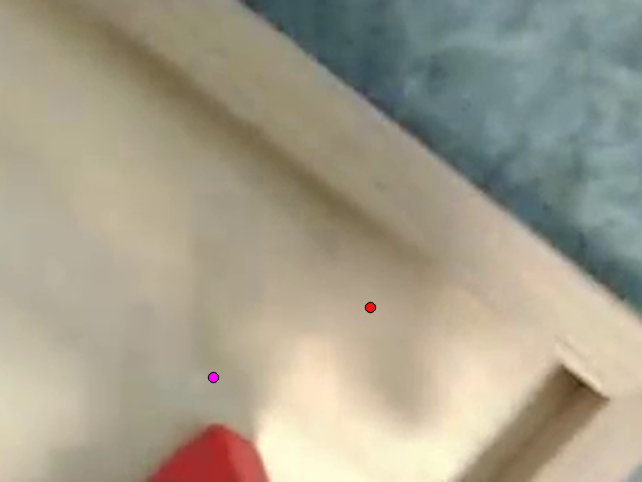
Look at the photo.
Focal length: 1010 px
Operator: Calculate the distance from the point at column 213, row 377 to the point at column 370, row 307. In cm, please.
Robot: 2.3
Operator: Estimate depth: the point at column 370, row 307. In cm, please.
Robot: 13.0
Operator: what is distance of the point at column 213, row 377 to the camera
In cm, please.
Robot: 13.2
